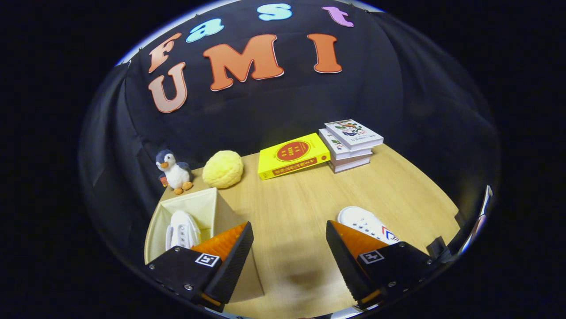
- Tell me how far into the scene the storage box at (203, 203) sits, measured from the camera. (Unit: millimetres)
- The storage box at (203, 203) sits about 266 millimetres away.
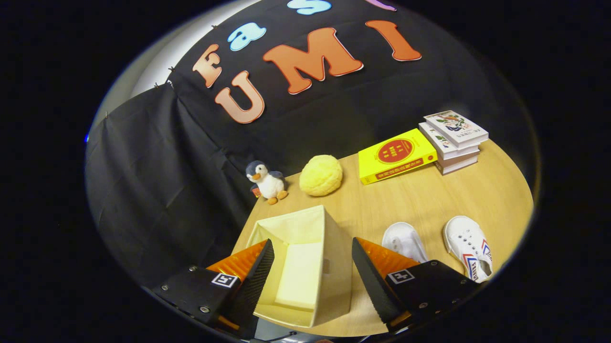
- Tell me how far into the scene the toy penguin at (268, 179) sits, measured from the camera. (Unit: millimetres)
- The toy penguin at (268, 179) sits about 628 millimetres away.
